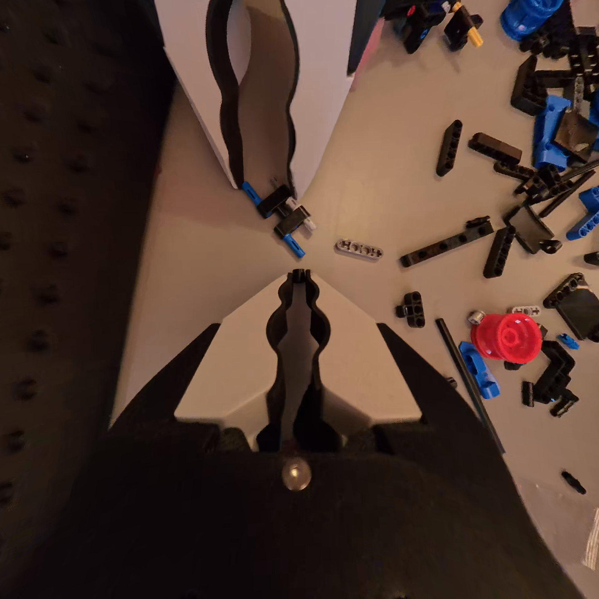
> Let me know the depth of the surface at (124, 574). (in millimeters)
around 38 millimeters
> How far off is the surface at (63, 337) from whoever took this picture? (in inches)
around 4.6 inches
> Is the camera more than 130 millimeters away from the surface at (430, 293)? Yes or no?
yes
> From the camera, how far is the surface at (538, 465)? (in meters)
around 0.169 meters
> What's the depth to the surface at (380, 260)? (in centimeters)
around 16.7 centimeters
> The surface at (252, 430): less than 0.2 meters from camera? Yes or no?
yes
